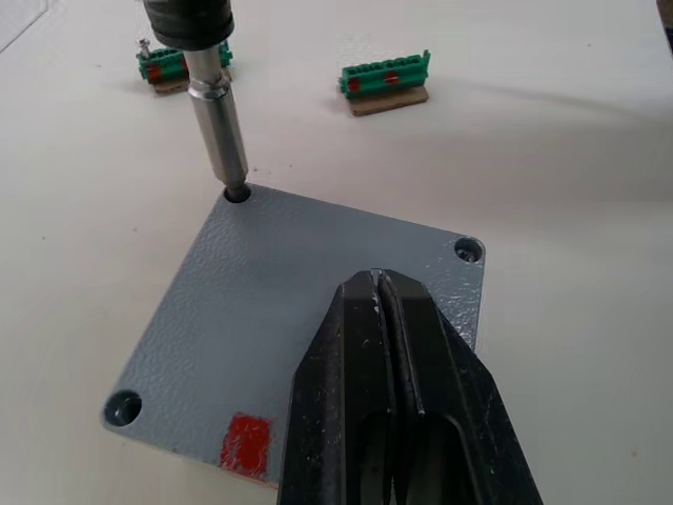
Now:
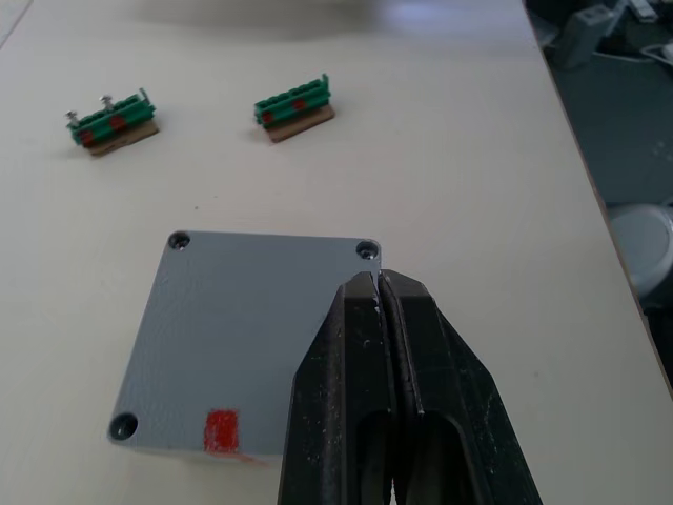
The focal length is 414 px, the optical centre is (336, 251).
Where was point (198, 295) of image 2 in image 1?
[248, 261]
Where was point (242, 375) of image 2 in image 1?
[286, 376]
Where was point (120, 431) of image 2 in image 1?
[117, 414]
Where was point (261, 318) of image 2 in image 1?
[322, 308]
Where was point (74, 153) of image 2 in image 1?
[138, 87]
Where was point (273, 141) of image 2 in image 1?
[355, 114]
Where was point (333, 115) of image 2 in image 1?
[427, 98]
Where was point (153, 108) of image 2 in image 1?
[230, 56]
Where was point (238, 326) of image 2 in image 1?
[291, 312]
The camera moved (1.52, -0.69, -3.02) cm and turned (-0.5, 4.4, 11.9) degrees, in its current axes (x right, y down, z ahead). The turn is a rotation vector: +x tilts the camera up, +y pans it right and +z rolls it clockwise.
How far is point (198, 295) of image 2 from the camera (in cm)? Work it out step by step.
Same point in image 1: (248, 261)
Lens distortion: small
Corrected for the turn = (248, 261) rotated by (0.5, -4.4, -11.9) degrees = (218, 279)
Parallax in x = 218 - 198 = 20 px
Pixels from centre = 218 - 336 = -118 px
Depth = (focal length * move right - pixels from centre * move ahead) / parallax = (414 * 1.52 - (-118) * (-3.02)) / 20 = (629.28 - 356.36) / 20 = 272.92 / 20 = 13.6 cm
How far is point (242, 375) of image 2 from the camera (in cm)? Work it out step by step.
Same point in image 1: (286, 376)
Lens distortion: small
Corrected for the turn = (286, 376) rotated by (0.5, -4.4, -11.9) degrees = (281, 384)
Parallax in x = 281 - 242 = 39 px
Pixels from centre = 281 - 336 = -55 px
Depth = (focal length * move right - pixels from centre * move ahead) / parallax = (414 * 1.52 - (-55) * (-3.02)) / 39 = (629.28 - 166.1) / 39 = 463.18 / 39 = 11.9 cm
